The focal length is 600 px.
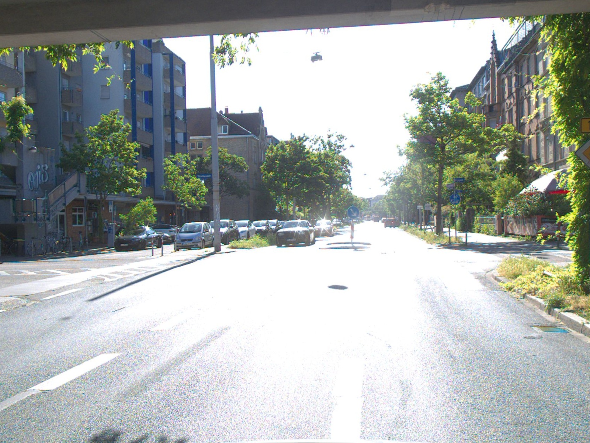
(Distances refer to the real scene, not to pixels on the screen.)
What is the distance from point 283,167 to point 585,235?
40.1 meters

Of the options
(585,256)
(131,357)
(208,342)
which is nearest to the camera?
(131,357)

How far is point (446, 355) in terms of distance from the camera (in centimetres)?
662

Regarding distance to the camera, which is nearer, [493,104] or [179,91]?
[493,104]

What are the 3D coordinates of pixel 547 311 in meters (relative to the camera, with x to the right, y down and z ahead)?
(4.20, 1.43, 9.84)

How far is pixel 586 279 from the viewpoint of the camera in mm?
10229

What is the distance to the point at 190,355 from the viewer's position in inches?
264

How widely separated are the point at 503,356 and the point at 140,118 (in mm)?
61266

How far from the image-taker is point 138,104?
60.2 metres

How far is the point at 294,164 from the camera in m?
50.7

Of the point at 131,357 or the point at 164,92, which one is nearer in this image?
the point at 131,357

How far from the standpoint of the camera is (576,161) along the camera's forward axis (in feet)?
33.8

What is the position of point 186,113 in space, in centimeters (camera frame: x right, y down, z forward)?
(-1363, -1291, 7512)

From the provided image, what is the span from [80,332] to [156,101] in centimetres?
6477

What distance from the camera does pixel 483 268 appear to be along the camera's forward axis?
54.3ft

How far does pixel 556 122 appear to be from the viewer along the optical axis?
1071 centimetres

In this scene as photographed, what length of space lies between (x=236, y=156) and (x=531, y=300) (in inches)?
2634

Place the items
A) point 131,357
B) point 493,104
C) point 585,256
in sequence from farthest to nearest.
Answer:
point 493,104 → point 585,256 → point 131,357

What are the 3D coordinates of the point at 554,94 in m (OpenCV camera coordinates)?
(4.52, -2.11, 10.29)

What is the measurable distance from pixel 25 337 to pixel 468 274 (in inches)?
419

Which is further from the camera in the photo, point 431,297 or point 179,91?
point 179,91

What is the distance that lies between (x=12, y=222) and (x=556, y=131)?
3060cm

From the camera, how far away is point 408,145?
1537 inches
